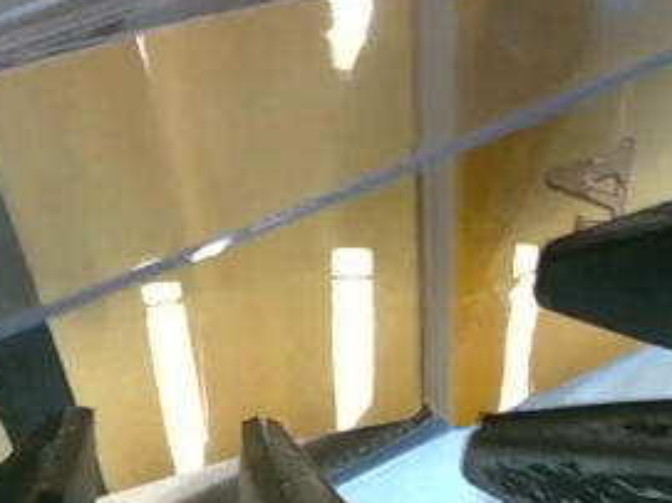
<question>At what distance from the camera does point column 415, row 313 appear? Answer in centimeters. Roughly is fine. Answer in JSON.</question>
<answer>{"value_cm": 18}</answer>
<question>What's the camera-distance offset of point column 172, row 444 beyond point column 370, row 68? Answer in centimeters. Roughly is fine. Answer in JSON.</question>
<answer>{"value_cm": 3}</answer>
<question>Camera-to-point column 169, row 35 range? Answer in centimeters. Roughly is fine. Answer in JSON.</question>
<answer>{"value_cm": 14}</answer>
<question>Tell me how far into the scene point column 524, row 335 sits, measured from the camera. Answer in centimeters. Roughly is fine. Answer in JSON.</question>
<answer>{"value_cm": 19}</answer>
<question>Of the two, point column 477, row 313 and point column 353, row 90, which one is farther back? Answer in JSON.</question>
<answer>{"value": "point column 477, row 313"}</answer>
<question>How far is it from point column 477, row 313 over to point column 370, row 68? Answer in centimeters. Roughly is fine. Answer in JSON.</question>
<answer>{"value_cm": 5}</answer>
